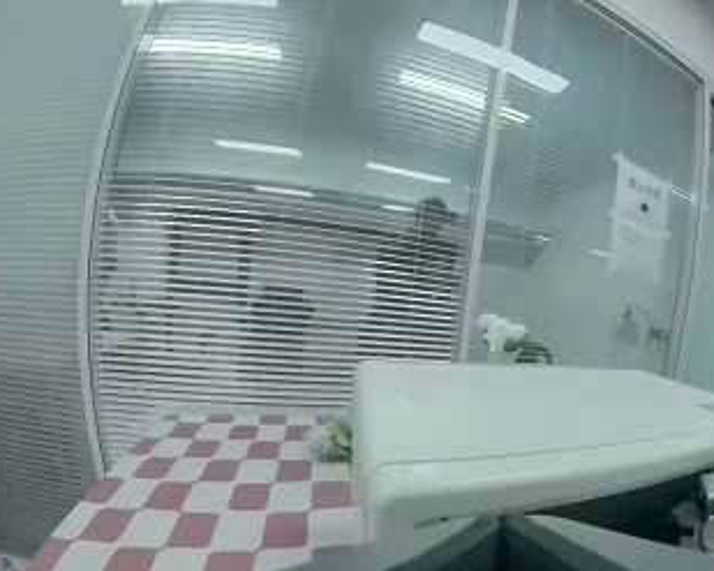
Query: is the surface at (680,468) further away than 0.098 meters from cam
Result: yep
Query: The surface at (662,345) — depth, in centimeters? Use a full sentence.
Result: Looking through the camera, the surface at (662,345) is about 105.4 centimeters away.
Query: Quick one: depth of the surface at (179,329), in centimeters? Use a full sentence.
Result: The surface at (179,329) lies at roughly 96.6 centimeters from the camera.
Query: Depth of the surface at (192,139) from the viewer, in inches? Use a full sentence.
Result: The surface at (192,139) appears at a camera distance of 37.6 inches.
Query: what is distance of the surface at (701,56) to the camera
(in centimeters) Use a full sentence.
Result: Along the camera's viewing axis, the surface at (701,56) is 100.6 centimeters out.
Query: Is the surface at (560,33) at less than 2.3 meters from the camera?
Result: yep
